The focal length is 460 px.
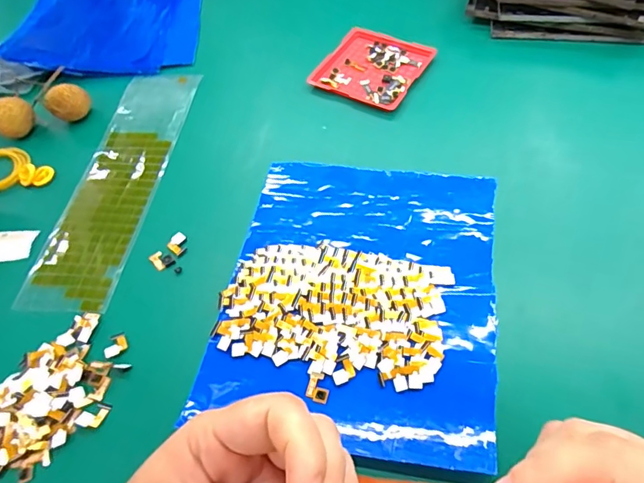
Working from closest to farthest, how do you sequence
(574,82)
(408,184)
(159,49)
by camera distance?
(408,184)
(574,82)
(159,49)

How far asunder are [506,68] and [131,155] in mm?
374

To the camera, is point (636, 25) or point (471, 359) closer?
point (471, 359)

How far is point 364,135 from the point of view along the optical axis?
1.410ft

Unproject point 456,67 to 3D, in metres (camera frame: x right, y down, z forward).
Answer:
(0.136, -0.176, 0.459)

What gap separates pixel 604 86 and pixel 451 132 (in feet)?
0.530

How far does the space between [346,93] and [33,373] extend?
0.347m

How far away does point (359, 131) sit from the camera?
43.4 cm

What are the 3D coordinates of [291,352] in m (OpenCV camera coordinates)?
(-0.020, 0.076, 0.319)

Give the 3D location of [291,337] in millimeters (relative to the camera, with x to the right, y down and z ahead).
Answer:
(-21, 66, 323)

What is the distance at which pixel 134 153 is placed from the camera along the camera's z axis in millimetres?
455

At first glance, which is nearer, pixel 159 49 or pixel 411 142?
pixel 411 142

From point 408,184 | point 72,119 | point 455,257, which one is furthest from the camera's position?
point 72,119

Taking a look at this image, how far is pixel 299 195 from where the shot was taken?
0.401 meters

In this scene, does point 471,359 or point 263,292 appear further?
point 263,292

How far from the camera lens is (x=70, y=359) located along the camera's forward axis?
336 millimetres

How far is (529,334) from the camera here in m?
0.304

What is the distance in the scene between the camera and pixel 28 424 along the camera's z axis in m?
0.311

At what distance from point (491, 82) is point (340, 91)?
149 millimetres

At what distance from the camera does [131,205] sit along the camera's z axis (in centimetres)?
41.5

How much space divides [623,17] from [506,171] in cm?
21.8

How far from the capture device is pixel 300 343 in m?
0.320

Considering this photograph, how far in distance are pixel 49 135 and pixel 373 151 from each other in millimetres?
323
